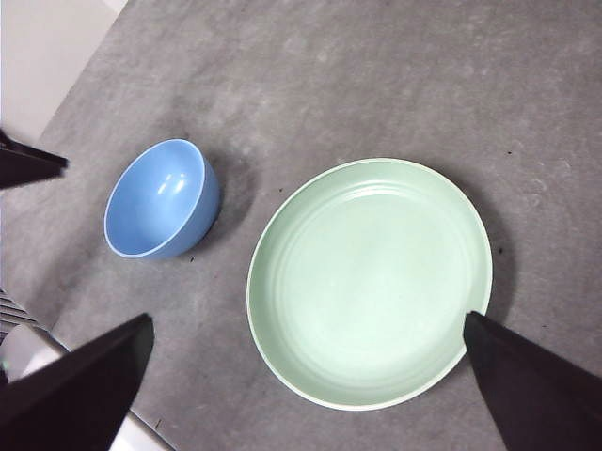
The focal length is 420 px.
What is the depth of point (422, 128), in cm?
38.5
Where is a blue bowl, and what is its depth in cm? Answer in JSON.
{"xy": [164, 201], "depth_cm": 49.9}
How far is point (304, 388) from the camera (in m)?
0.319
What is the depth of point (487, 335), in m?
0.106
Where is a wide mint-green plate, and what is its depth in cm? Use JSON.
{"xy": [371, 263], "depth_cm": 35.0}
